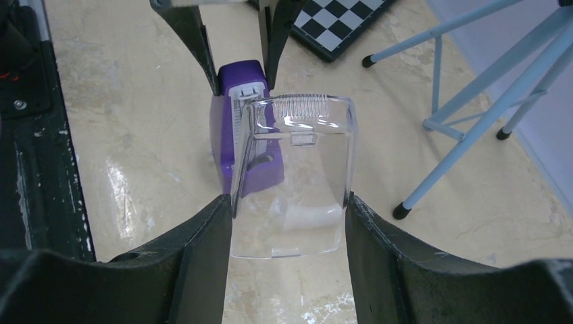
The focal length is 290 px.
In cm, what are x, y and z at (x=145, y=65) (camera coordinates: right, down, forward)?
(-23.8, -16.3, 47.4)

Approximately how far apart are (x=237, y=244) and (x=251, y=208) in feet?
0.08

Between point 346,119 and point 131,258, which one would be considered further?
point 346,119

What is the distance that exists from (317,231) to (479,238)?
423 mm

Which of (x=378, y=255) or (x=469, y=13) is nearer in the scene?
(x=378, y=255)

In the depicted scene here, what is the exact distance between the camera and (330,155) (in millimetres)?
130

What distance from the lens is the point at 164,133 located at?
44.0cm

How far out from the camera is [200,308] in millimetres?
88

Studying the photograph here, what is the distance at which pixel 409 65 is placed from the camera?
0.56 m

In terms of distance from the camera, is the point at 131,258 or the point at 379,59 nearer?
the point at 131,258

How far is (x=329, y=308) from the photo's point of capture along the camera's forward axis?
0.39 m

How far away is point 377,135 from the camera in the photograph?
0.49m

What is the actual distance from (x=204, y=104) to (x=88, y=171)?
188 mm

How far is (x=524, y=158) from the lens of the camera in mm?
521

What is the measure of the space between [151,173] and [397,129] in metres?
0.40

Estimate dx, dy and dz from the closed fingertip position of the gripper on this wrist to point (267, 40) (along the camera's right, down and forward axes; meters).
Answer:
(-0.018, -0.127, 0.085)

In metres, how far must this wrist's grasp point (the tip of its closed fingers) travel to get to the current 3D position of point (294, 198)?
0.02

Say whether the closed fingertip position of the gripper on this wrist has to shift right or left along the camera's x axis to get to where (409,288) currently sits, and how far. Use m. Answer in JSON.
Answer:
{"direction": "right", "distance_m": 0.028}

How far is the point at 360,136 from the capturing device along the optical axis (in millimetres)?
486

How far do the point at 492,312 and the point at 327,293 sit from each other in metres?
0.38

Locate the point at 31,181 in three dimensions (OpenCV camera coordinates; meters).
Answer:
(-0.347, 0.020, 0.386)

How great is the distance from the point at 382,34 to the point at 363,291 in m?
0.58

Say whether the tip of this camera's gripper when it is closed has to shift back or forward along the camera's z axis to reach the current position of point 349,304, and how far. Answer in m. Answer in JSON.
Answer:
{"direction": "forward", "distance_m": 0.246}

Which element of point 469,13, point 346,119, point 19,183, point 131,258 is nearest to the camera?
point 131,258

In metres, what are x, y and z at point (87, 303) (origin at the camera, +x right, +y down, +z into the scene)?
(-0.032, 0.021, 0.045)

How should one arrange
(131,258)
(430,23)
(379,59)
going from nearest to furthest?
1. (131,258)
2. (379,59)
3. (430,23)

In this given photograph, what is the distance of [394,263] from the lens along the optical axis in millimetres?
74
